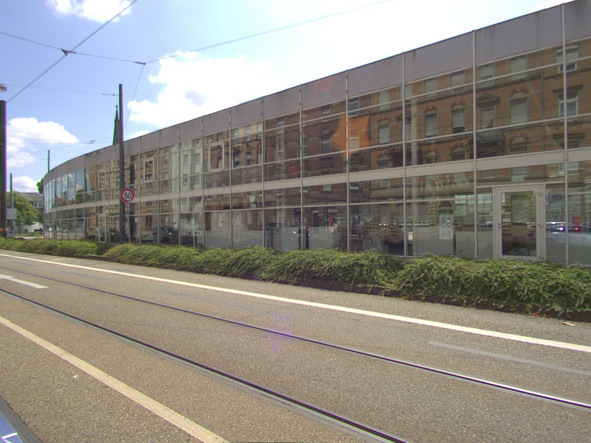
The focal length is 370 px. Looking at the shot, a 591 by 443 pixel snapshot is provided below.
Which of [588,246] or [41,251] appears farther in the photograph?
[41,251]

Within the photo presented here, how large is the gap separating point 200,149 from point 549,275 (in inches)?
668

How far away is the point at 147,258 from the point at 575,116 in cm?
1407

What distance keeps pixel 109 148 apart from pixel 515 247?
2536 centimetres

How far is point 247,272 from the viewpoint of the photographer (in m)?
10.3

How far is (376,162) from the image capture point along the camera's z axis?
26.2 meters

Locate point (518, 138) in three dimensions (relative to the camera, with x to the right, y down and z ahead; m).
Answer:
(13.31, -4.84, 23.01)

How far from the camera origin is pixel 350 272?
861cm

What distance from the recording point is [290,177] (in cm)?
1572

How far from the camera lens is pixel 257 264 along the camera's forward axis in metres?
10.2

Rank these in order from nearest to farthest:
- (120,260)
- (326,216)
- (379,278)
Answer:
(379,278), (120,260), (326,216)

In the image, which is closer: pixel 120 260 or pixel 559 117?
pixel 559 117

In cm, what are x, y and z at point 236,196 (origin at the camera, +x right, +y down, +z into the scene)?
(-307, -126, 1884)

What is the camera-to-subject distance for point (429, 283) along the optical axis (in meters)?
7.47

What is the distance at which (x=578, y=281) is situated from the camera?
6300mm

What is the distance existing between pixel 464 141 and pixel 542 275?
1870 centimetres

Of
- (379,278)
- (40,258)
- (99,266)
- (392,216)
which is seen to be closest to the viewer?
(379,278)

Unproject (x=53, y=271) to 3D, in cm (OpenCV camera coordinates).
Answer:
(-837, 167, 1220)

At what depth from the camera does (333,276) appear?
8774 millimetres

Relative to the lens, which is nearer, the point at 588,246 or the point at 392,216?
the point at 588,246

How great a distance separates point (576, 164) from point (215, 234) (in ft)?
49.0

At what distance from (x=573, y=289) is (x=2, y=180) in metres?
40.0

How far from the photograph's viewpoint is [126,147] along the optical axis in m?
24.4
